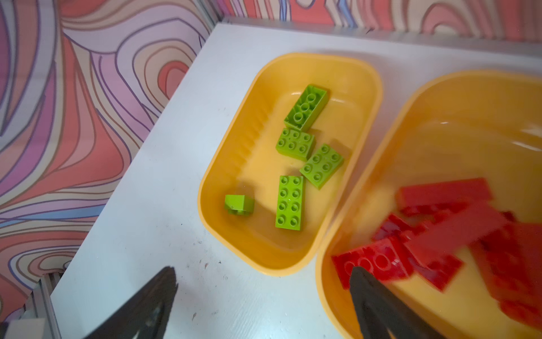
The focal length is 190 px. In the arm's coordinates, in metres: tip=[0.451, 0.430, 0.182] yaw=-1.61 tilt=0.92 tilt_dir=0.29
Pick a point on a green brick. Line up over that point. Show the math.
Green brick: at (309, 105)
Spot straight below the gripper: (299, 264)
Gap right in the image ≈ 0.022 m
Gap up in the image ≈ 0.195 m
Image right, in the arm's axes = (cos(yaw), sin(yaw)) = (cos(-1.61), sin(-1.61)) = (-0.039, -0.999)
Image up, in the arm's axes = (-sin(yaw), cos(yaw)) = (0.999, -0.039)
Move = gap right × image right + gap up × image up = 0.022 × (-0.039, -0.999) + 0.195 × (0.999, -0.039) = (0.194, -0.030) m
Goal = tip + move = (0.451, 0.430) + (0.194, -0.030) = (0.645, 0.400) m
Length of the move = √(0.194² + (-0.030)²) = 0.196 m
Lined up to begin with (within 0.02 m)? 0.196 ≥ 0.02, so no
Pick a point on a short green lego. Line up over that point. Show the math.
Short green lego: at (238, 204)
Spot straight below the gripper: (299, 264)
Gap right in the image ≈ -0.085 m
Gap up in the image ≈ 0.068 m
Image right, in the arm's axes = (cos(yaw), sin(yaw)) = (cos(-1.61), sin(-1.61)) = (-0.039, -0.999)
Image up, in the arm's axes = (-sin(yaw), cos(yaw)) = (0.999, -0.039)
Move = gap right × image right + gap up × image up = -0.085 × (-0.039, -0.999) + 0.068 × (0.999, -0.039) = (0.071, 0.082) m
Goal = tip + move = (0.451, 0.430) + (0.071, 0.082) = (0.522, 0.512) m
Length of the move = √(0.071² + 0.082²) = 0.108 m
Lined up to begin with (within 0.02 m)? 0.108 ≥ 0.02, so no
